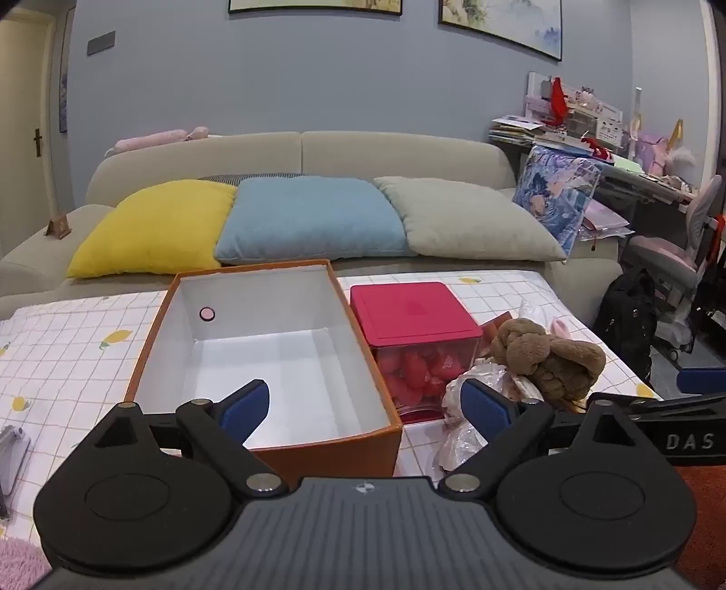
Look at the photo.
<question>Estimate the real-world distance between pixel (378, 202) and pixel (384, 43).
A) 47.0cm B) 103.5cm C) 227.7cm D) 500.8cm</question>
<answer>B</answer>
<question>what is distance of pixel (398, 223) to the camera
A) 76.7cm B) 20.2cm C) 39.4cm D) 149.2cm</question>
<answer>A</answer>
<question>When you look at this picture and think about how far things are from the camera, which would you say is nearer, pixel (384, 43) or pixel (378, 202)?
A) pixel (378, 202) B) pixel (384, 43)</question>
<answer>A</answer>
